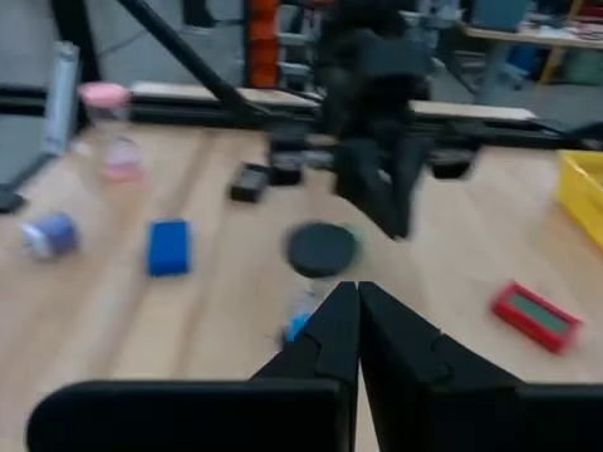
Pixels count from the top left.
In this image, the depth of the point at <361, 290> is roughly 0.098 m.
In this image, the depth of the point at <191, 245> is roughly 0.394 m.
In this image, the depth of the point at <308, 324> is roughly 0.078 m.
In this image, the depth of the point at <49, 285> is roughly 0.341 m.
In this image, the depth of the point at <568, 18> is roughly 2.031 m.
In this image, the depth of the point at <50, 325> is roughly 0.308 m.
